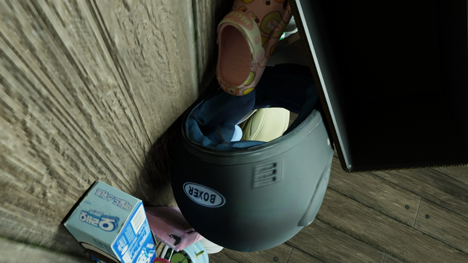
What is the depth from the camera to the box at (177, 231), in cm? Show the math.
Edges: (145, 206), (182, 249)
Physical size across the view ≈ 10.2 cm
Size in the image = √((182 − 145)² + (249 − 206)²) = 57 px
Focal length ≈ 340 px
Distance = focal length × physical size ÷ size in the image = 340 × 10.2 ÷ 57 = 60.8 cm
